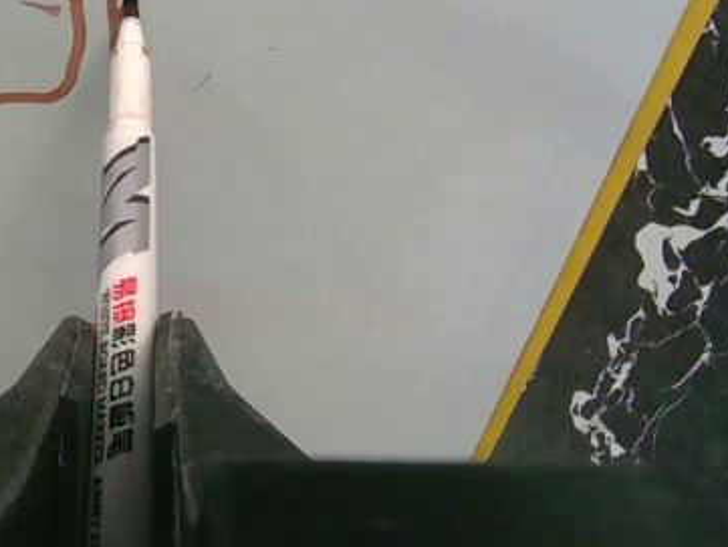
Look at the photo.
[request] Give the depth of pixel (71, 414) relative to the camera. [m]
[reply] 0.100
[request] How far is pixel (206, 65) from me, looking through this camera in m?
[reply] 0.190
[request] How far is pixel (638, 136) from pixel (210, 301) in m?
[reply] 0.118
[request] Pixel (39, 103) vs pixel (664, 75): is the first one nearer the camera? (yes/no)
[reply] Yes
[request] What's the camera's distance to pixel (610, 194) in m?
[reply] 0.249
